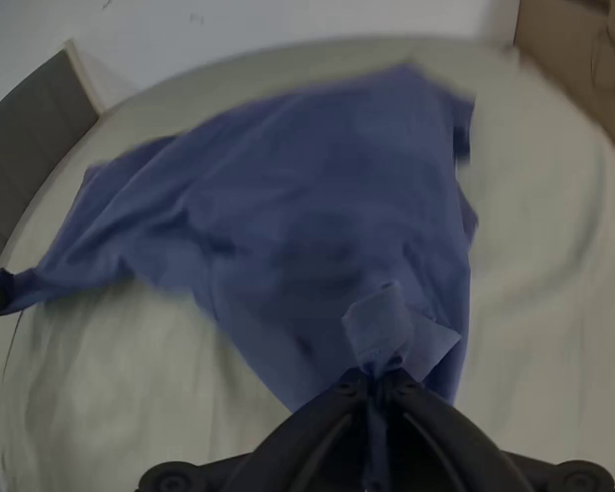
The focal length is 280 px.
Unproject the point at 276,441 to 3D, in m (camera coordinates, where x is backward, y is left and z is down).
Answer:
(-0.065, 0.011, 0.052)

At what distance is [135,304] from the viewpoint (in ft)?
0.73

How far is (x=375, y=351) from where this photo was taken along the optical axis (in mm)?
102

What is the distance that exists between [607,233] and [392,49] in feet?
1.53

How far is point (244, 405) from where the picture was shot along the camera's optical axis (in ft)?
0.50

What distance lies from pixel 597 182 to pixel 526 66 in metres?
0.33

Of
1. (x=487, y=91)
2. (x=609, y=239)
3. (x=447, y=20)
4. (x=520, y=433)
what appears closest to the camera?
(x=520, y=433)

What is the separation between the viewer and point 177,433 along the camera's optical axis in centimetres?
15.3

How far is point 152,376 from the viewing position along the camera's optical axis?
18.0 centimetres

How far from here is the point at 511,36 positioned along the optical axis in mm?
501

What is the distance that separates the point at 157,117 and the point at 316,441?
595mm

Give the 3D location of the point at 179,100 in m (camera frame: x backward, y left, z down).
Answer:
(-0.505, 0.276, -0.292)

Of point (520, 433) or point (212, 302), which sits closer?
point (520, 433)

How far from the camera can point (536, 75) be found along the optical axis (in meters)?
0.31

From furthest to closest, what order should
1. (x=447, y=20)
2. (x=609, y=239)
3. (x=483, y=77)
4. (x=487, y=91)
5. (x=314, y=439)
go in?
(x=447, y=20), (x=483, y=77), (x=487, y=91), (x=609, y=239), (x=314, y=439)

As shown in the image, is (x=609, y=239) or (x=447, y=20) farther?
(x=447, y=20)

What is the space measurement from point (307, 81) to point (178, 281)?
13.49 inches

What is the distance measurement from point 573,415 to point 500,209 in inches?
6.28

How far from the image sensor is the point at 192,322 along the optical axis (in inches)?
7.69

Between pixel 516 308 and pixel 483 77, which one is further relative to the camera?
pixel 483 77

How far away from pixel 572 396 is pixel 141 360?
0.30 meters

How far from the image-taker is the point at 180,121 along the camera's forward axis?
42.3 centimetres

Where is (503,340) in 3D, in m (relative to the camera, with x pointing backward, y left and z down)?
(-0.131, -0.113, 0.056)
